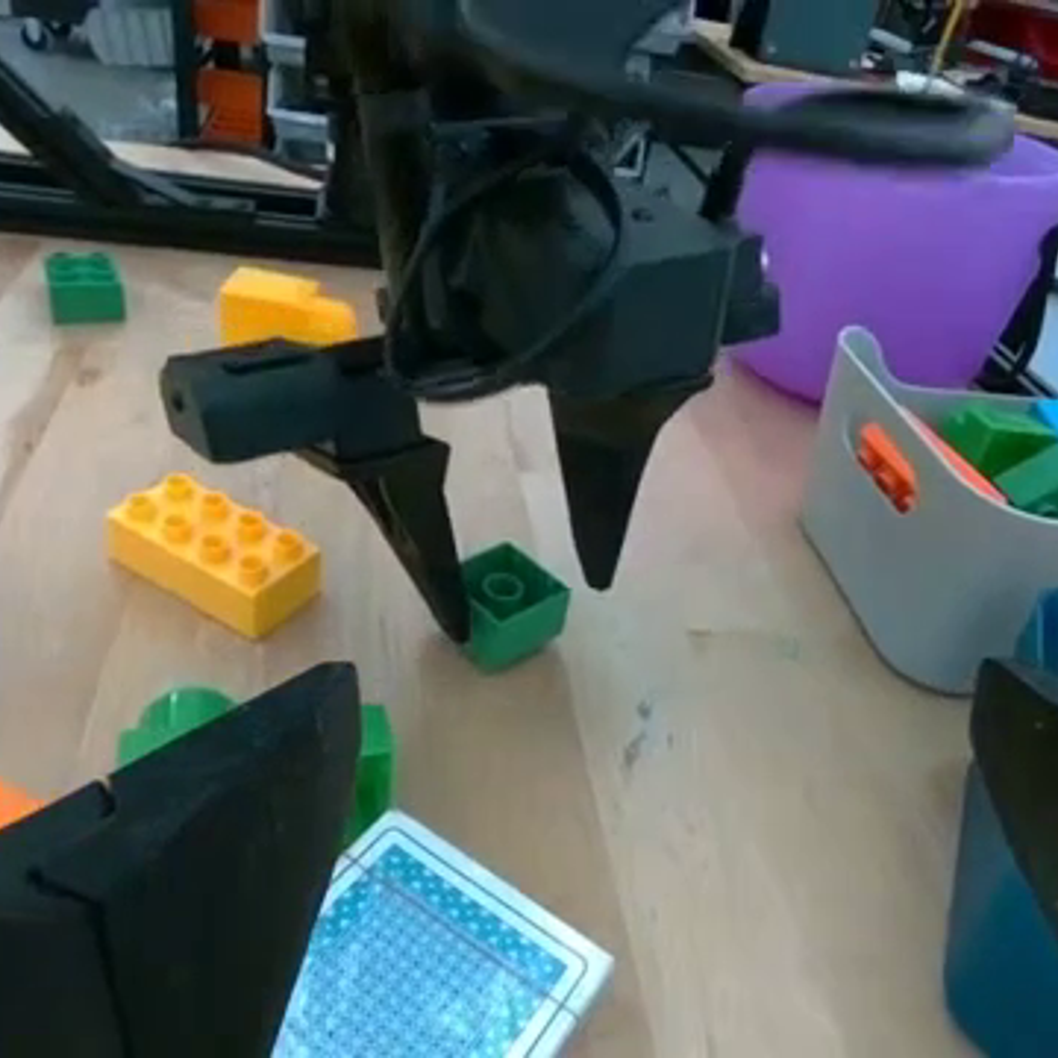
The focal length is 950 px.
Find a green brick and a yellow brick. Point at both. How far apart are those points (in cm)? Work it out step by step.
Green brick: pixel (80, 274), depth ~ 43.9 cm
Yellow brick: pixel (192, 542), depth ~ 30.2 cm
Gap in the image plane ~ 16.3 cm
Depth gap = 43.9 - 30.2 = 13.7 cm
Total distance = sqrt(gap in the image plane**2 + depth gap**2) = sqrt(16.3**2 + 13.7**2) = 21.3 cm
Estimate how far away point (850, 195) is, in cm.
42.9
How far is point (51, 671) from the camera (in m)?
0.274
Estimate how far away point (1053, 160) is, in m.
0.484
